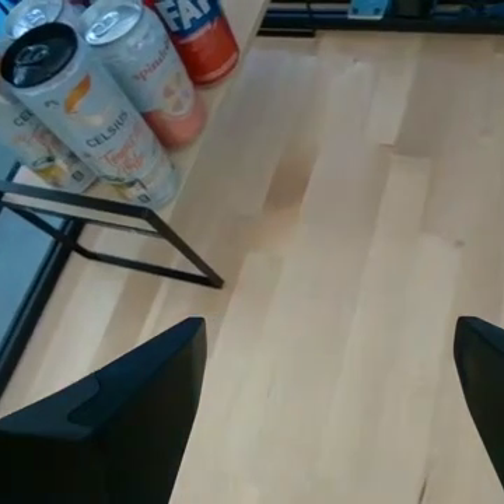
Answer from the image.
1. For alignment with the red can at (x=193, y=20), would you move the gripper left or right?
Left.
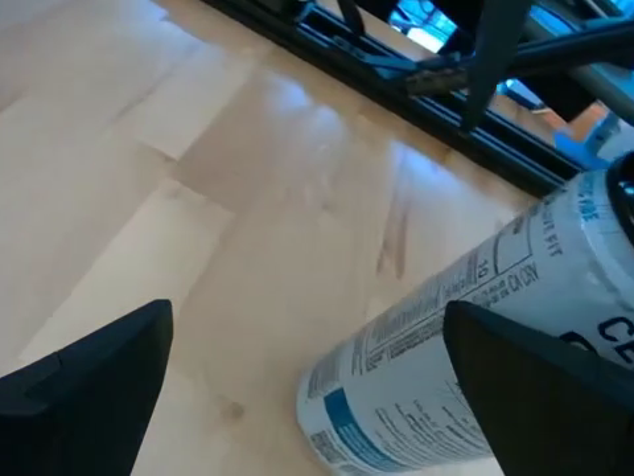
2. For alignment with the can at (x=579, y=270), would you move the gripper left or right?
Right.
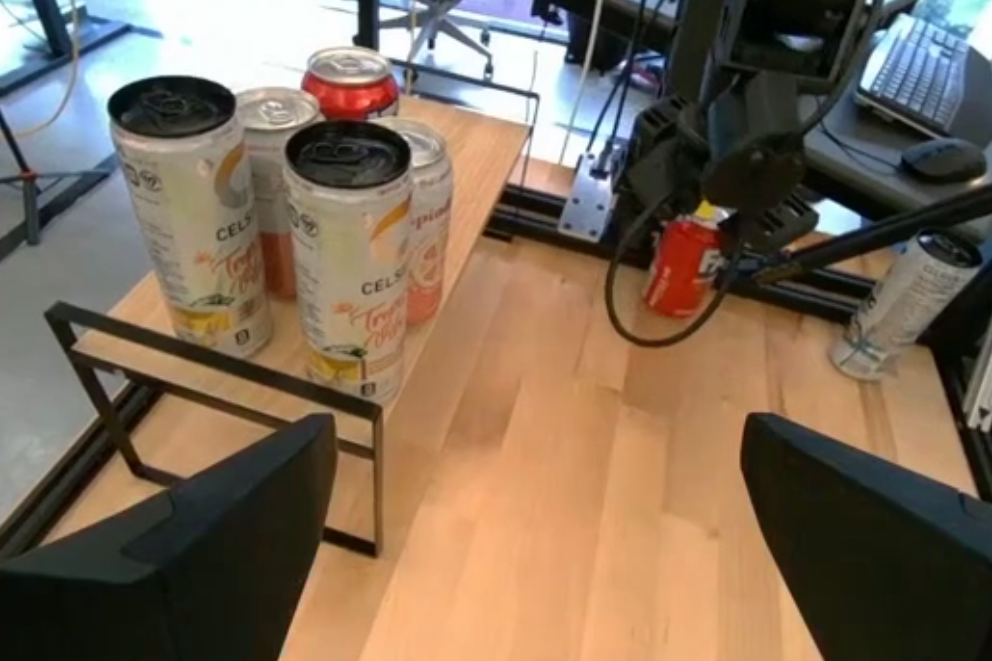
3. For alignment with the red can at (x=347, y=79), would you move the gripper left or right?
Left.
